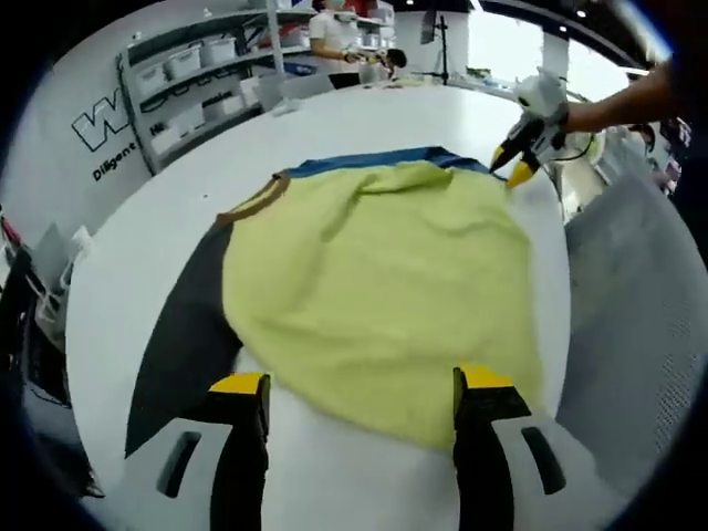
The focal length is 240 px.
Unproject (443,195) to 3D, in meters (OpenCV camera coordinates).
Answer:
(0.116, -0.097, 0.300)

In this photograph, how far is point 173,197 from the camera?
16.20 inches

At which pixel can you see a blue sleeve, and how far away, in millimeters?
(365,163), 365 millimeters

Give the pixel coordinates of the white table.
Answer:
[143, 210]

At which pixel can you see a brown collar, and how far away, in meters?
(248, 205), 0.309 meters

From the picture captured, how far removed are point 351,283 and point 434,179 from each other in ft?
0.683

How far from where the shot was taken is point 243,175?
1.336 feet

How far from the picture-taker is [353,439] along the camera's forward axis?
12.8 centimetres

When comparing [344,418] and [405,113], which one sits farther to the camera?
[405,113]

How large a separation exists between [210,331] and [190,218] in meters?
0.254

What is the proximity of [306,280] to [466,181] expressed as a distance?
0.916 ft

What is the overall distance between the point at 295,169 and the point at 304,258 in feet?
0.690

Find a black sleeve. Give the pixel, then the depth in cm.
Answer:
(183, 332), 18.7 cm

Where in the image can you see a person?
(332, 29)

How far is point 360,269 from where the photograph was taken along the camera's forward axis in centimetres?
22.7

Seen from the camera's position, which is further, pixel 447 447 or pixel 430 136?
pixel 430 136

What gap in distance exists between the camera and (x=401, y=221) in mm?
269

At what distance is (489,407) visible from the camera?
0.222ft

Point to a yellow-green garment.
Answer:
(376, 277)

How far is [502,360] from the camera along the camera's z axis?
152 millimetres

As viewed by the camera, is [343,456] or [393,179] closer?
[343,456]

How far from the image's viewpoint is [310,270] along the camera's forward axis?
9.07 inches

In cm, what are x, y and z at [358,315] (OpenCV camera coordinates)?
(0.0, 4.2, 19.4)
